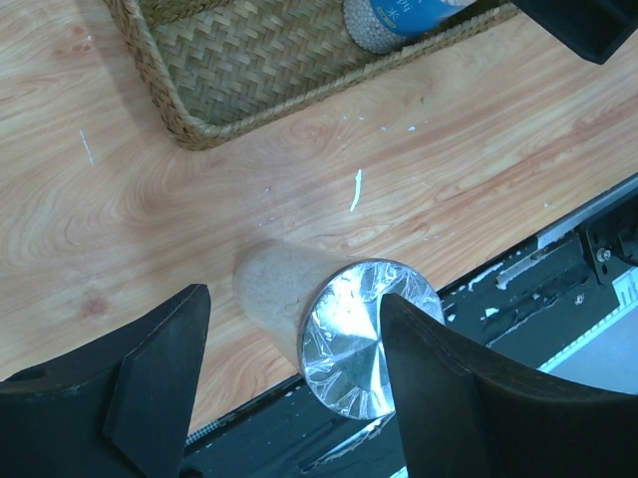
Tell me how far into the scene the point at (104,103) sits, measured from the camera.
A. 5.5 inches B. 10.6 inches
B. 10.6 inches

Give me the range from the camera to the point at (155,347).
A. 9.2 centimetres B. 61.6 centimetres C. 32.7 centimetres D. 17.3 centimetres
A. 9.2 centimetres

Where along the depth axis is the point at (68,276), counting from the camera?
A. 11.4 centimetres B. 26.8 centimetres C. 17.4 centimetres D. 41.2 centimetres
B. 26.8 centimetres

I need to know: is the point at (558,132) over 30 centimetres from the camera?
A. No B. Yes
B. Yes

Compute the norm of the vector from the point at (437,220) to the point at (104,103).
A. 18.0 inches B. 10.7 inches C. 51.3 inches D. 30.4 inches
B. 10.7 inches

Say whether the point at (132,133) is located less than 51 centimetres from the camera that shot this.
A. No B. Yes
B. Yes

